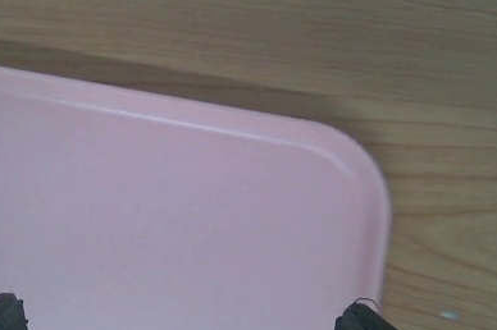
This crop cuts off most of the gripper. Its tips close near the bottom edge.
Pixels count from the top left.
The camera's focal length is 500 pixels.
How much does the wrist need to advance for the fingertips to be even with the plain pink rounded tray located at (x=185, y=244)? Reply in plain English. In the pointing direction, the distance still to close between the jaws and the plain pink rounded tray is 9.6 centimeters.
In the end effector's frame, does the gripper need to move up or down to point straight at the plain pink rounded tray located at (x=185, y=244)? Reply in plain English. In the gripper's own frame, the vertical direction toward the plain pink rounded tray located at (x=185, y=244) is down.
